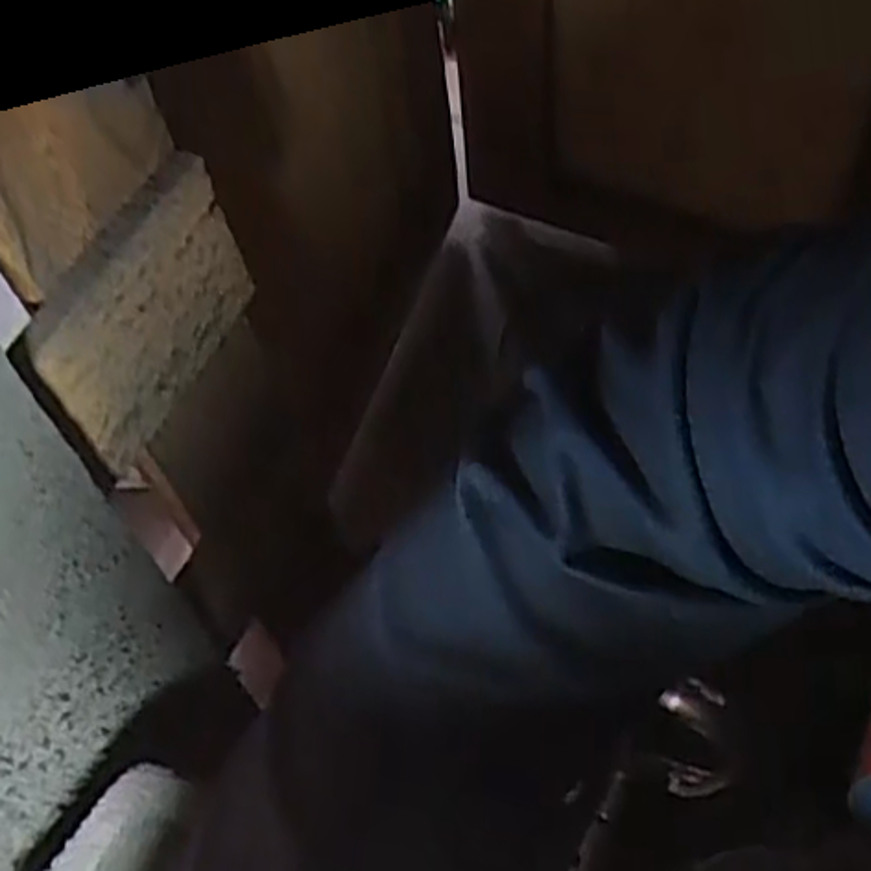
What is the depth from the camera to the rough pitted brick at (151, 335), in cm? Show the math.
Edge pixels: (210, 179), (55, 398)
True span across the line of sight ~ 12.5 cm
Apparent span = sqrt((210 - 55)**2 + (398 - 179)**2) = 268 px
Focal length ~ 1080 px
Depth = focal length * true span / apparent span = 1080 * 12.5 / 268 = 50.4 cm
